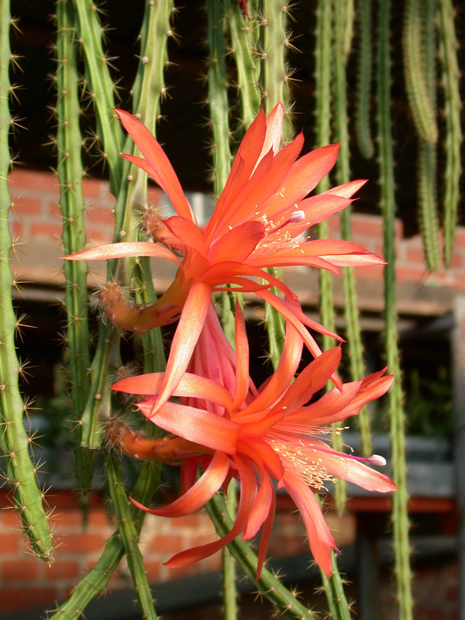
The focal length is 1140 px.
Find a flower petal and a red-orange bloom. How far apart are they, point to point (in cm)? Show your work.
Flower petal: pixel (185, 339), depth ≈ 33.1 cm
Red-orange bloom: pixel (236, 235), depth ≈ 33.5 cm
Gap across the image ≈ 3.4 cm
Depth gap = 33.5 - 33.1 = 0.4 cm
Straight-line distance = √(gap across the image² + depth gap²) = √(3.4² + 0.4²) = 3.4 cm
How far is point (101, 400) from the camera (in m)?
0.38
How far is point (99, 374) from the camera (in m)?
0.38
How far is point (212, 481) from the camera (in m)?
0.34
